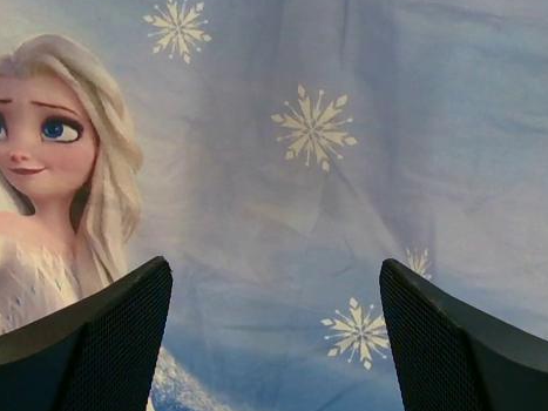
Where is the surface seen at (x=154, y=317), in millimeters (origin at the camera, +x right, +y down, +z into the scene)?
(-34, 32, 131)

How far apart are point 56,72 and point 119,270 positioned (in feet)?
0.37

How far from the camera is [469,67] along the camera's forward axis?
235mm

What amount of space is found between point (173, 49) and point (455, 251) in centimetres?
18.8

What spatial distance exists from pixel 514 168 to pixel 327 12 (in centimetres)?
12.8

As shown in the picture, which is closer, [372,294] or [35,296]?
[372,294]

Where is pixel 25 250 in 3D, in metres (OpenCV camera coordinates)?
(-0.145, 0.026, 0.268)

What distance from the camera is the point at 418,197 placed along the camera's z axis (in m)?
0.25

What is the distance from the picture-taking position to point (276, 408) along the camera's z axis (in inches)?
10.82

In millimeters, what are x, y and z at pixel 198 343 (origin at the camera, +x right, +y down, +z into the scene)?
(-44, 81, 267)

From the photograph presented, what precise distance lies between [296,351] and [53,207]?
16.0 cm

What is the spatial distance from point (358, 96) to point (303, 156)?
4.2cm

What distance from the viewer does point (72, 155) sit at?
0.820 ft

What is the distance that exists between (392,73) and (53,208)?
0.20 metres

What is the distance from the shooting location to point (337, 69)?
0.768ft

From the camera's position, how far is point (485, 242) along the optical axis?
0.825ft

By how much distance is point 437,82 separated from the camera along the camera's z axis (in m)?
0.24

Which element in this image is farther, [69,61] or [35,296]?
[35,296]

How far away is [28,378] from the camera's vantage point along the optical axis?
0.220 ft

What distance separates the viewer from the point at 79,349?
0.08 metres
